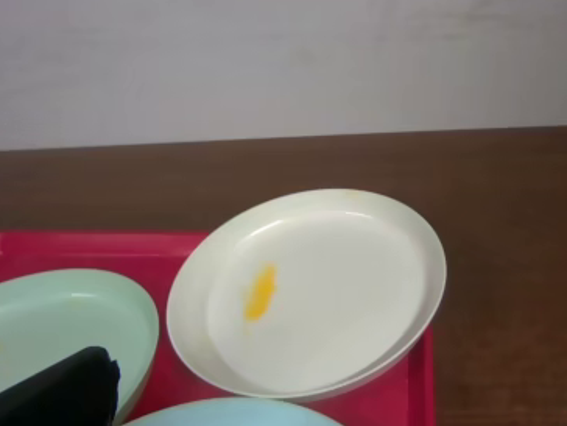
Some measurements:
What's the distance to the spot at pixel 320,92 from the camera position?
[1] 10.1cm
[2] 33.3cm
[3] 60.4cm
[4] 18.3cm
[3] 60.4cm
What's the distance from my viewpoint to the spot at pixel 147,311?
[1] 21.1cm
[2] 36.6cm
[2] 36.6cm
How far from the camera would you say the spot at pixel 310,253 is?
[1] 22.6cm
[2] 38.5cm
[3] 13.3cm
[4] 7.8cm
[2] 38.5cm
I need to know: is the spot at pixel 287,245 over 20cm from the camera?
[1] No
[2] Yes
[2] Yes
